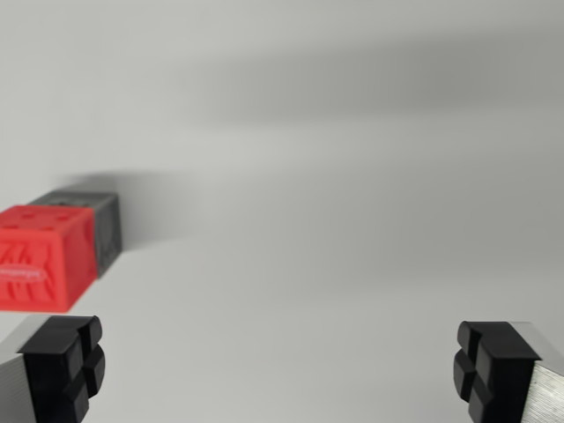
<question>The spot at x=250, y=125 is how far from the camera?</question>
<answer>35.4 cm</answer>
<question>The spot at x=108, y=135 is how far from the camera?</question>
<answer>35.5 cm</answer>
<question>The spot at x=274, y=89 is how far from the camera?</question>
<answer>34.7 cm</answer>
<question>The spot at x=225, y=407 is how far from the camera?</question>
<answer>42.5 cm</answer>
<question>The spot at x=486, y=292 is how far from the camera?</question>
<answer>39.7 cm</answer>
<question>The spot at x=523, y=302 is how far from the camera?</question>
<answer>40.0 cm</answer>
